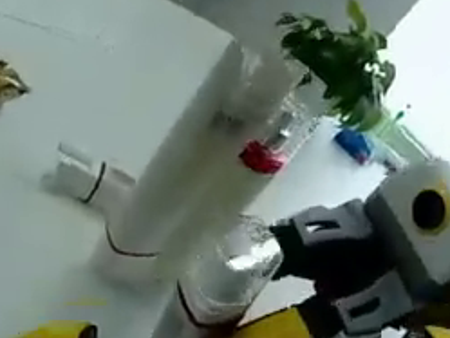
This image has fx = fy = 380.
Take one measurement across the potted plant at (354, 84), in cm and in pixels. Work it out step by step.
Physical size ~ 34.4 cm
Edges: (322, 20), (375, 125)
Size in the image = sqrt((375 - 322)**2 + (125 - 20)**2) = 118 px
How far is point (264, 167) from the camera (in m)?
0.241
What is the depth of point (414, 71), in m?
2.379
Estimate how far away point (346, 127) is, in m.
1.117
